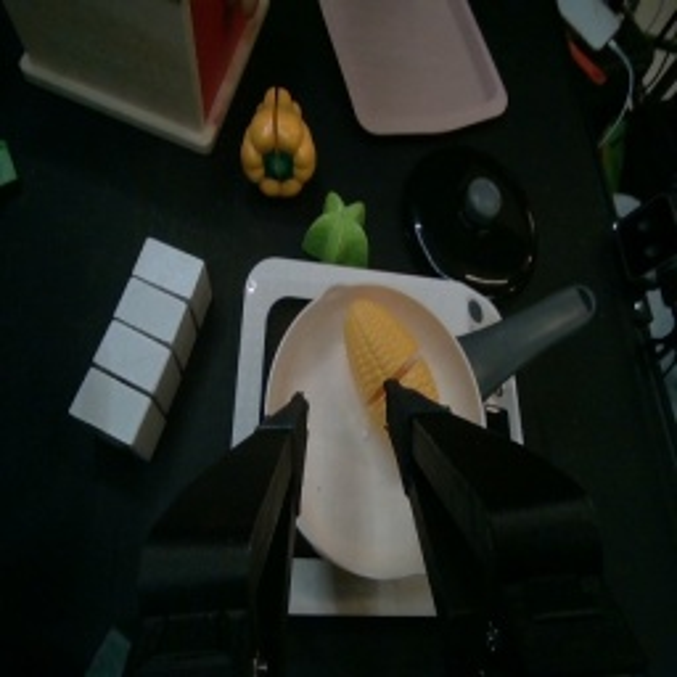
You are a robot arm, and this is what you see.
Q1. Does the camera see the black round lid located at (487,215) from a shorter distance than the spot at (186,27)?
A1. No.

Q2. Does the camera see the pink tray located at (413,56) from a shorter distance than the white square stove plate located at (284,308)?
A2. No.

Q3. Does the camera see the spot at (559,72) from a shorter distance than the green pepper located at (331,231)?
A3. No.

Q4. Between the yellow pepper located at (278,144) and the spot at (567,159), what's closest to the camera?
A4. yellow pepper located at (278,144)

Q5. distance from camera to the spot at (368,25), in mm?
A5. 367

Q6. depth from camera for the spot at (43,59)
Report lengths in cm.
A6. 28.5

